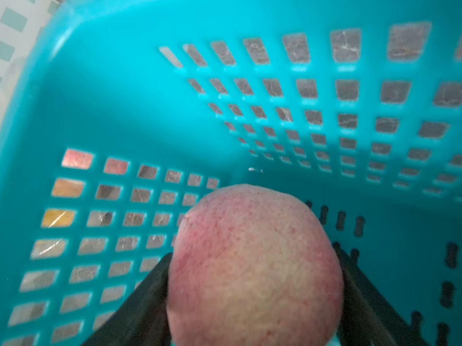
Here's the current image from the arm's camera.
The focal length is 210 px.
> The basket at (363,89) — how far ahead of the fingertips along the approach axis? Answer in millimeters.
9 mm from the fingertips.
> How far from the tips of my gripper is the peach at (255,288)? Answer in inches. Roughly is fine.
1 in, roughly.
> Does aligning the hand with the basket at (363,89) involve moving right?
yes
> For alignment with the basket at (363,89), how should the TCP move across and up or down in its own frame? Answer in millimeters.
The gripper should go 36 mm to the right and 73 mm up.
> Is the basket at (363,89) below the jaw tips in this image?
No.
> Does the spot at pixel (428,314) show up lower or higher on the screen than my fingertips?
The spot at pixel (428,314) is lower in the frame.
